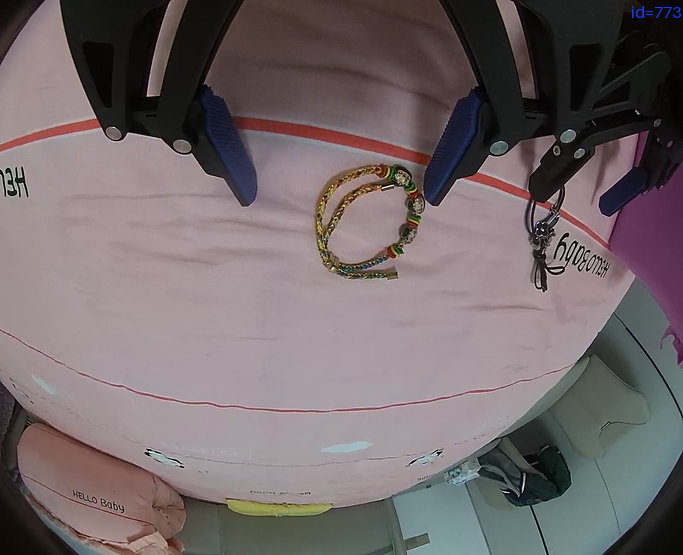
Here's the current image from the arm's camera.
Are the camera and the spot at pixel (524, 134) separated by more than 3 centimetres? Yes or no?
yes
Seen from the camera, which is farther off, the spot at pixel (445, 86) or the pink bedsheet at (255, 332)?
the pink bedsheet at (255, 332)
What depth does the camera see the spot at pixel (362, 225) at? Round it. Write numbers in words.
thirteen centimetres
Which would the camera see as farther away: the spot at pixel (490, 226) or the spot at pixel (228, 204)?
the spot at pixel (490, 226)
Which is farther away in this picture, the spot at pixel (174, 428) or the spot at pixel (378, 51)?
the spot at pixel (174, 428)
